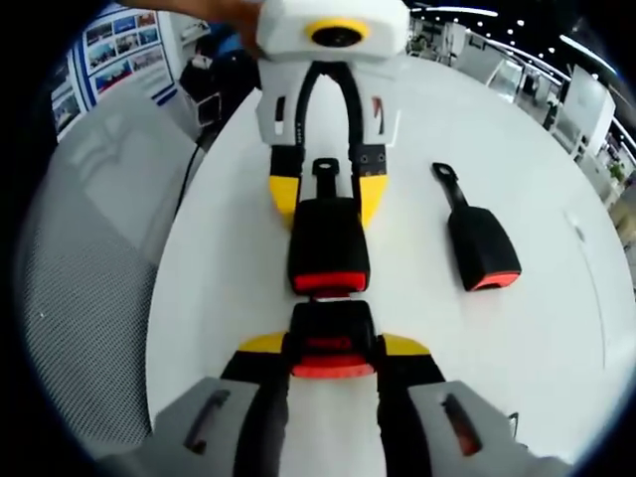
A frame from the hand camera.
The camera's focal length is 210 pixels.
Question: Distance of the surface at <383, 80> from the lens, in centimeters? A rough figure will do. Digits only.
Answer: 11

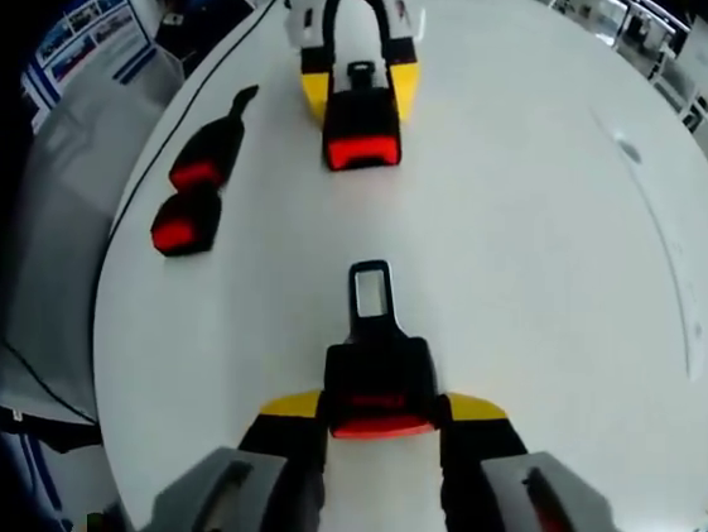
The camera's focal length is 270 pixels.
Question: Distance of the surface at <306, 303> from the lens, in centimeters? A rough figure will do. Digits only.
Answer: 15

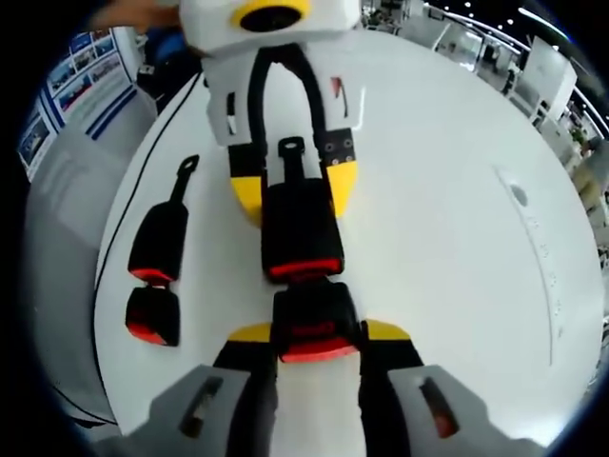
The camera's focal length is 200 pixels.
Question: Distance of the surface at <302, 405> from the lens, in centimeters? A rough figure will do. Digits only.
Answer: 10

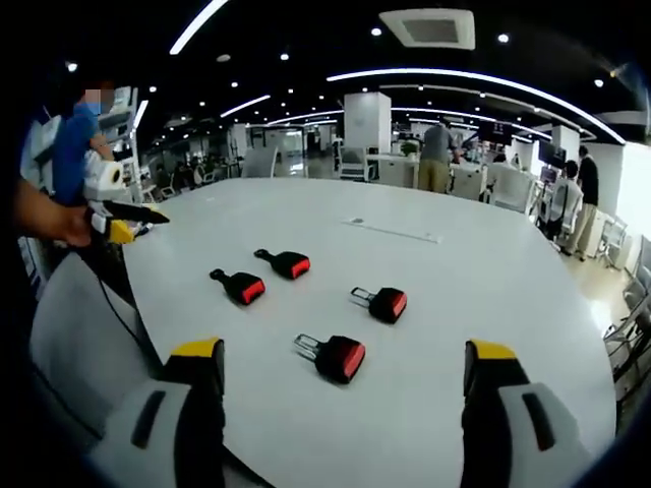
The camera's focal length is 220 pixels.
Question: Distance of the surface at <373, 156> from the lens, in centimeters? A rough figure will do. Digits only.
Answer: 320

